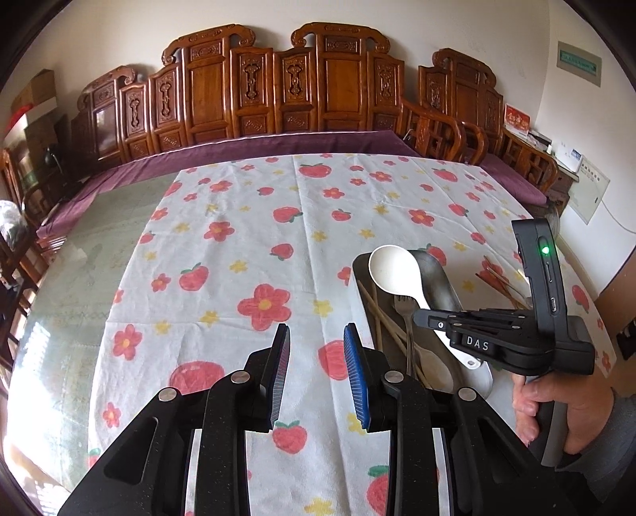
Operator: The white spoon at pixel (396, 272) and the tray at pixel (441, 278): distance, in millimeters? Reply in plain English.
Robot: 78 mm or so.
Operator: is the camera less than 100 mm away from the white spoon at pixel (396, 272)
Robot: no
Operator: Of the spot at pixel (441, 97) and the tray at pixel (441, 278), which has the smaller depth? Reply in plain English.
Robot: The tray at pixel (441, 278), it seems.
